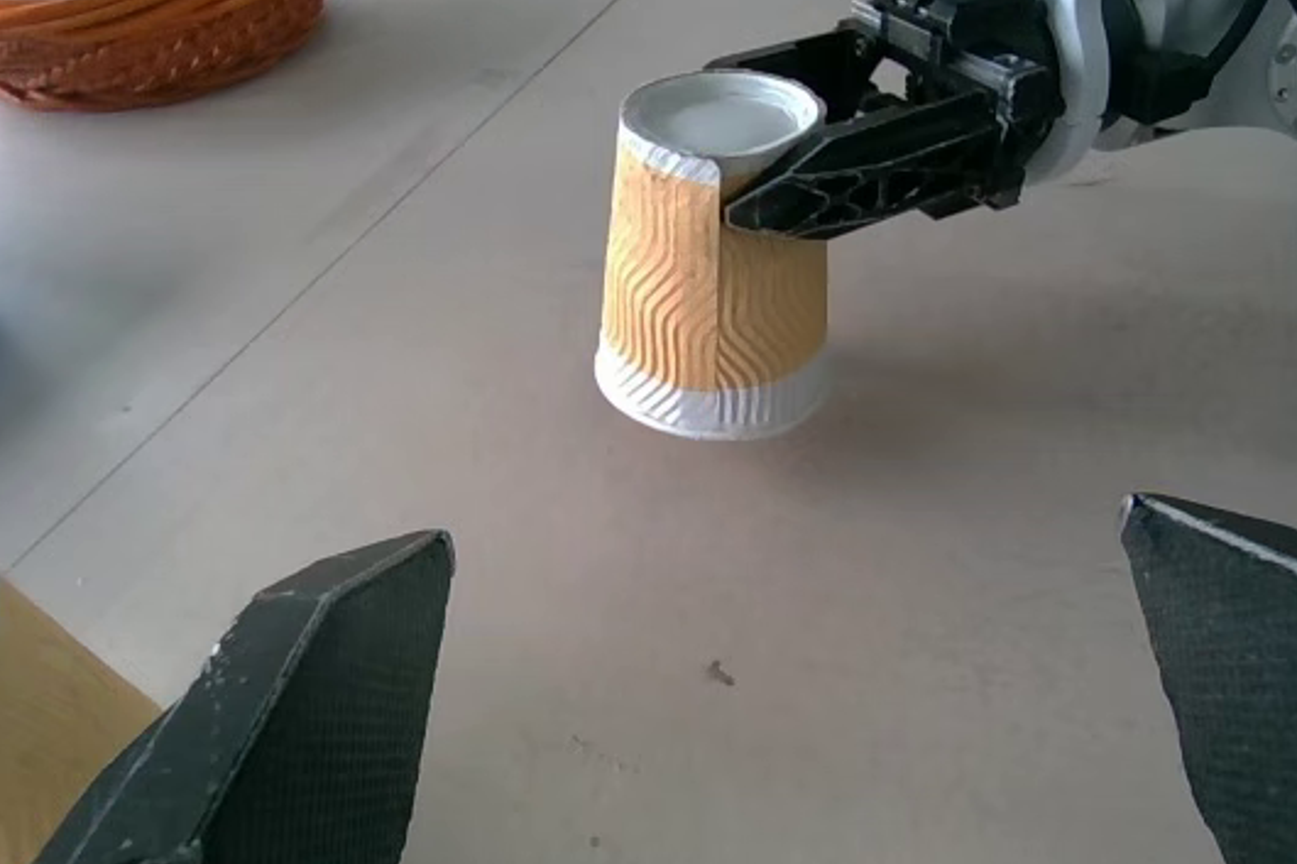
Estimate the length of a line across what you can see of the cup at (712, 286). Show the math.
True size: about 10.5 cm
Edges: (712, 72), (712, 436)
Size in the image = 436 - 72 = 364 px
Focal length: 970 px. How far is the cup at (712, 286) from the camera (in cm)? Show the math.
Depth = focal length * true size / size in the image = 970 * 10.5 / 364 = 28.0 cm
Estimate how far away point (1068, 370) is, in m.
0.33
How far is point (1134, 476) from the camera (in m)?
0.29
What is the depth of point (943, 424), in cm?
31.2
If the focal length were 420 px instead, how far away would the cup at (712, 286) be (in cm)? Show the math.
Depth = focal length * true size / size in the image = 420 * 10.5 / 364 = 12.1 cm
